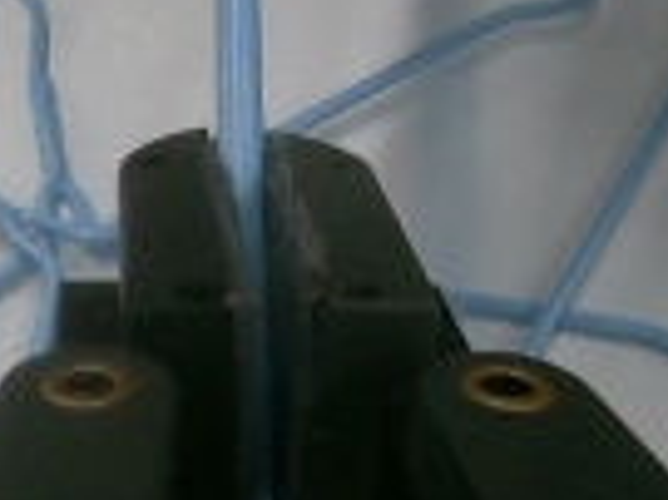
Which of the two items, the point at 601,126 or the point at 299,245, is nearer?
the point at 299,245

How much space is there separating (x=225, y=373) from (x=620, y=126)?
0.697 feet

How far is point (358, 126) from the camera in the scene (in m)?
0.274

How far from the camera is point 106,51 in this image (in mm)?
279

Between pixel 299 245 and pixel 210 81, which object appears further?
pixel 210 81

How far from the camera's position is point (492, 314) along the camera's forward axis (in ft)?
0.811

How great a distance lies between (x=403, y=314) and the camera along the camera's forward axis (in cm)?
8.9

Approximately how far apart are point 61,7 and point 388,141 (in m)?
0.095

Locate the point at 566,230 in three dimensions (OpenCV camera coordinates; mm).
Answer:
(53, -4, 264)

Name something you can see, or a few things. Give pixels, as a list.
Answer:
- blue wire hanger [235, 32]

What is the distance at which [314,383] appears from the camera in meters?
0.089

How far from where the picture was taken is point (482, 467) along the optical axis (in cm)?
7.4

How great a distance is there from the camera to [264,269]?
112 millimetres

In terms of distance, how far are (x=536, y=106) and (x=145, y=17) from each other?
10.3cm

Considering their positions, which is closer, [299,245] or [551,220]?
[299,245]

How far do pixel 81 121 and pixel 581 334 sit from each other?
0.424 feet

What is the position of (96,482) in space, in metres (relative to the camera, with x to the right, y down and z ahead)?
(-0.016, 0.015, 0.068)

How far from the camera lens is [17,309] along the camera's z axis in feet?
0.771
